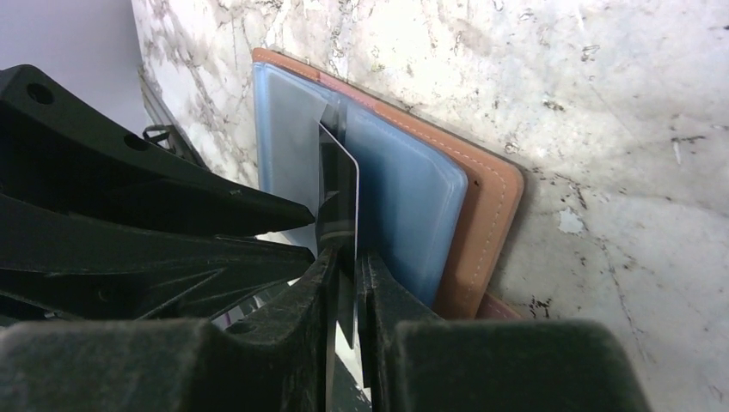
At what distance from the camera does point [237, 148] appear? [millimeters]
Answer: 278
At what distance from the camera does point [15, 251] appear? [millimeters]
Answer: 105
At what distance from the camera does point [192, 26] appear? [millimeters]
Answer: 296
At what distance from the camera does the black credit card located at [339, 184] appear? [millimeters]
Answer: 141
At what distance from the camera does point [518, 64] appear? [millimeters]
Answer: 88
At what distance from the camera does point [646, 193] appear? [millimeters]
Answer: 73
